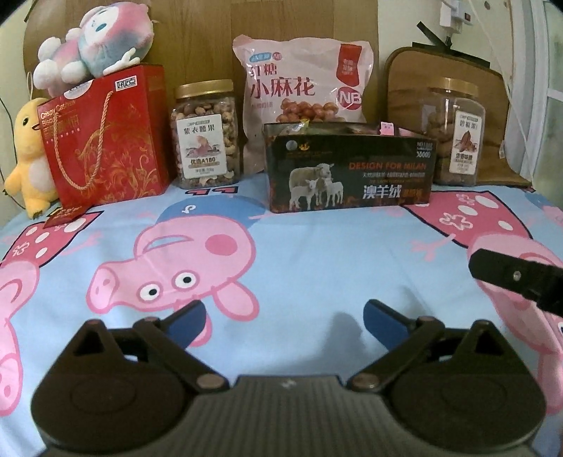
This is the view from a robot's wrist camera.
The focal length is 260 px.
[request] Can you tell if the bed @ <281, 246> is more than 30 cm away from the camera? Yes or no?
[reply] no
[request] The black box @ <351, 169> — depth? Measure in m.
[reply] 0.260
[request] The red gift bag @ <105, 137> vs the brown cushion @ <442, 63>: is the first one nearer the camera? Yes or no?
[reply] yes
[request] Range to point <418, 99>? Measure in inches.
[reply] 15.7
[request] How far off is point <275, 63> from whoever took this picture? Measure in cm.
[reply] 32.6
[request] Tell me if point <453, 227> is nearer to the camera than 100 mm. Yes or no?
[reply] no
